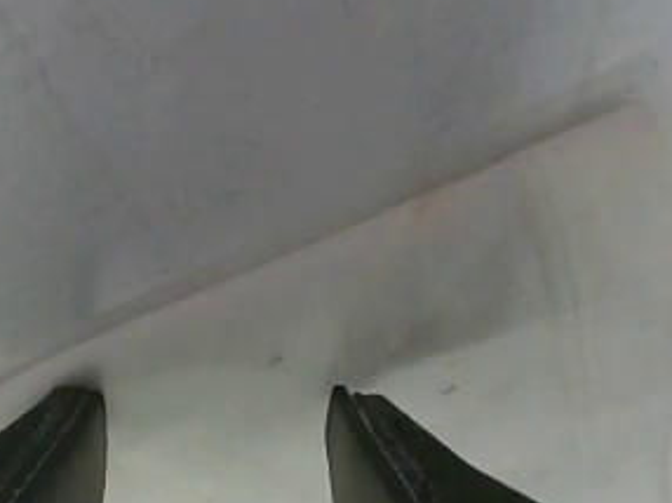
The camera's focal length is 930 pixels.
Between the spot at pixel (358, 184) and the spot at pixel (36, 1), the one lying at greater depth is the spot at pixel (358, 184).
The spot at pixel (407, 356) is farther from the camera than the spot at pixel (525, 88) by 2 centimetres.
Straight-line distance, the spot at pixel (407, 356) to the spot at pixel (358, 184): 4 centimetres.
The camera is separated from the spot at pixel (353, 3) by 12 centimetres.
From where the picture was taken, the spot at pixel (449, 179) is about 14 centimetres away.
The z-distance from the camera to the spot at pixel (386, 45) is 13 centimetres.
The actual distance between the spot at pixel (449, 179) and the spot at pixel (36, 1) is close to 7 centimetres.
